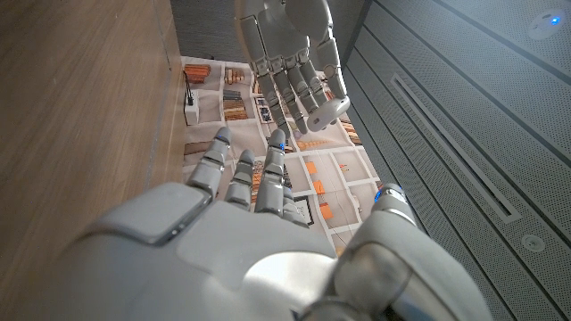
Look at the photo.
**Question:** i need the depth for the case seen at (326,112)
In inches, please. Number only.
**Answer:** 8.8

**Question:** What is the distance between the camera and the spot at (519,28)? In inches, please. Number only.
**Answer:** 37.2

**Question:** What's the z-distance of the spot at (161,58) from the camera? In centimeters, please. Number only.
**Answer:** 54.9

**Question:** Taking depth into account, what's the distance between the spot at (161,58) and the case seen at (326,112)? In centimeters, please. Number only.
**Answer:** 55.9

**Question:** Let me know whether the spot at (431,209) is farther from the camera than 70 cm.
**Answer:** yes

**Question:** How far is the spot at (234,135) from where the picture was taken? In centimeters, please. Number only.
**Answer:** 87.0

